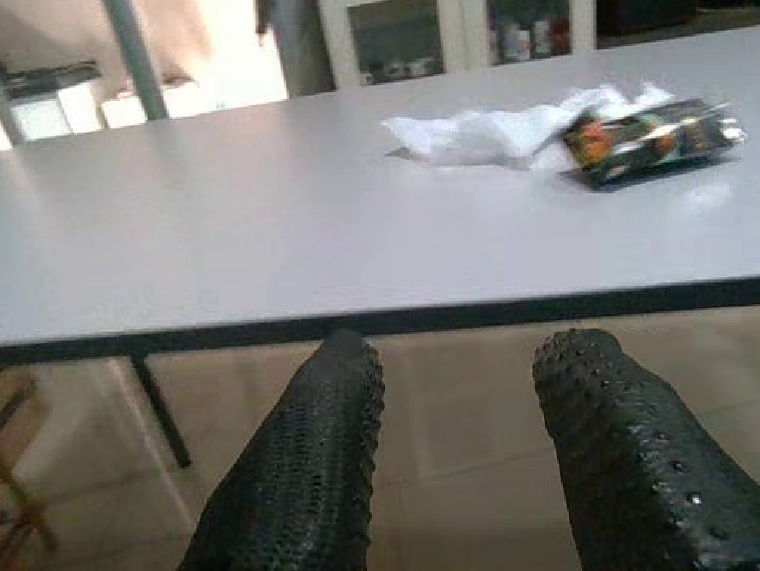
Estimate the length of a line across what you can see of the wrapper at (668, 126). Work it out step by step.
Actual span ≈ 9.6 cm
Edge pixels: (571, 155), (727, 110)
Span in pixels = sqrt((727 - 571)^2 + (155 - 110)^2) = 162 px
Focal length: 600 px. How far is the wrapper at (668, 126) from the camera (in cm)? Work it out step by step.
Depth = focal length * actual span / span in pixels = 600 * 9.6 / 162 = 35.6 cm
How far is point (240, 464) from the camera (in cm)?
6.7
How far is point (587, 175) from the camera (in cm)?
37.8
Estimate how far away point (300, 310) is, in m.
0.298
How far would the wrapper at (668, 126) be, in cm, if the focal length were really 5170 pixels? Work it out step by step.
Depth = focal length * actual span / span in pixels = 5170 * 9.6 / 162 = 306.4 cm
